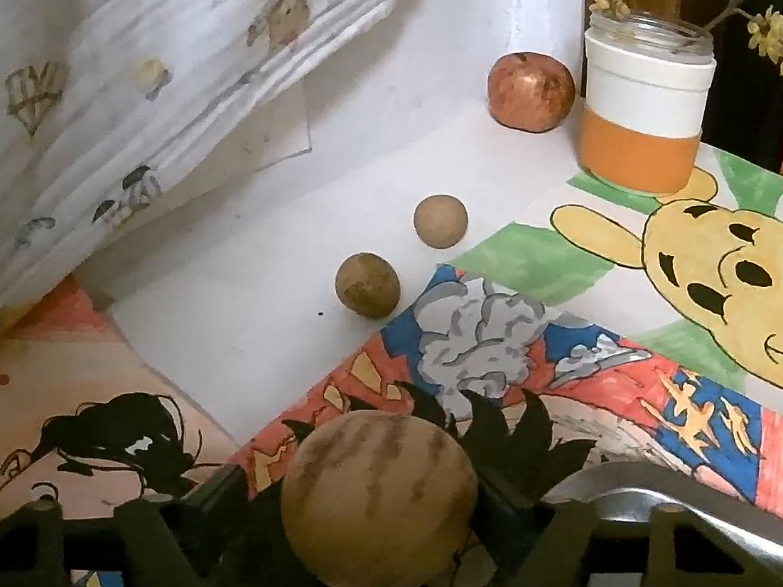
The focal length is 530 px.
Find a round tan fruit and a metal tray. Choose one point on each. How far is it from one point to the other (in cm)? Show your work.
Round tan fruit: pixel (379, 524), depth: about 11.0 cm
Metal tray: pixel (771, 536), depth: about 12.3 cm
Gap across the image: about 12.9 cm
Depth gap = 12.3 - 11.0 = 1.3 cm
Total distance = sqrt(gap across the image^2 + depth gap^2) = sqrt(12.9^2 + 1.3^2) = 13.0 cm
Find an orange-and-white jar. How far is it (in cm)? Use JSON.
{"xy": [644, 133], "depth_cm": 25.9}
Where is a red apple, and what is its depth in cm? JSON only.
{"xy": [531, 90], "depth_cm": 32.6}
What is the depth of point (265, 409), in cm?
20.3
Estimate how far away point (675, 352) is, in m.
0.202
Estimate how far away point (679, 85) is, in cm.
22.9
